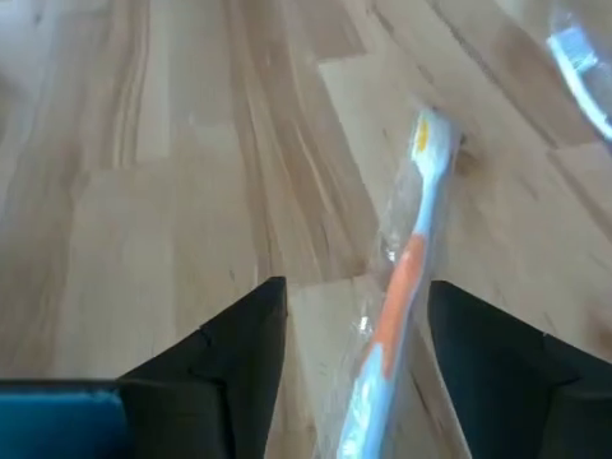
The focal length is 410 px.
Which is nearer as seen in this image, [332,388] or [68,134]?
[332,388]

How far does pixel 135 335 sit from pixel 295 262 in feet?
0.218

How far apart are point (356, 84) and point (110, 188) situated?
0.141 meters

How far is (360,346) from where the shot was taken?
14.7 cm

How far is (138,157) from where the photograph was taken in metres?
0.213

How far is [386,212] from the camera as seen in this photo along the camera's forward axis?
0.180 meters

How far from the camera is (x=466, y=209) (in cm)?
17.8

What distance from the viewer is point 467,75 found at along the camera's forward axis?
23.1cm

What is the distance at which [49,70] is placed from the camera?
265 millimetres

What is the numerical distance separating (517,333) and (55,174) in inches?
8.61

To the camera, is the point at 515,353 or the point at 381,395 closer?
the point at 515,353

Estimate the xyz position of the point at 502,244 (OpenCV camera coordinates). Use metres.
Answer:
(0.081, 0.006, 0.166)

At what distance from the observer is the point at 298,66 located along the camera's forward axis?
24.8 centimetres

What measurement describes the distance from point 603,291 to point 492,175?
6.6cm

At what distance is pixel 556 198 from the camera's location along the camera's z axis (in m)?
0.177

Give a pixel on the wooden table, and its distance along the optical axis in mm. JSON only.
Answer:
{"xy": [103, 256], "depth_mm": 179}

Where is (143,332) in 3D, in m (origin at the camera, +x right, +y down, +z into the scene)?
(-0.061, 0.039, 0.157)

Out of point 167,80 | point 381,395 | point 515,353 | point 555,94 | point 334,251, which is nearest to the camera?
point 515,353
